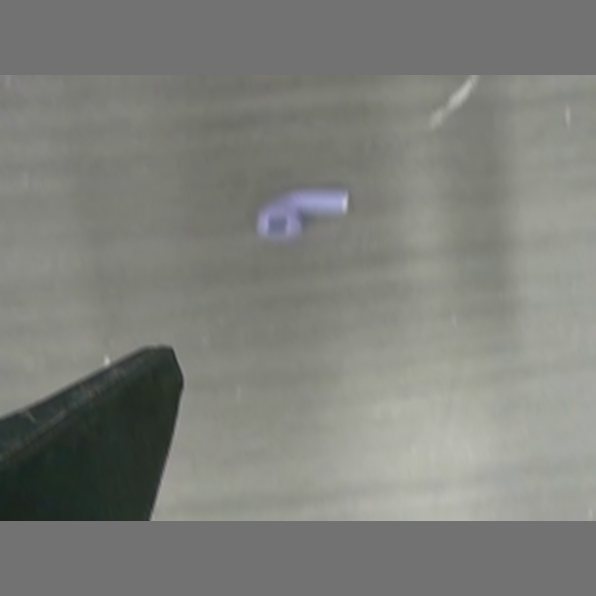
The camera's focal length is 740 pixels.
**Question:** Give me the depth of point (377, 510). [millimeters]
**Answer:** 283

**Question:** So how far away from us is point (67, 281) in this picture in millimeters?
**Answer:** 280

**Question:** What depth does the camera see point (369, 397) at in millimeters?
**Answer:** 277

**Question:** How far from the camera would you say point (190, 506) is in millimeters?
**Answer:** 288

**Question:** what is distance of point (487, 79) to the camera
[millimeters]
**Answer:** 258

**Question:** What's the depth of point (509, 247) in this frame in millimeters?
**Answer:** 265

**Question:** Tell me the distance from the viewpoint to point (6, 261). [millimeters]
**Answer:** 281

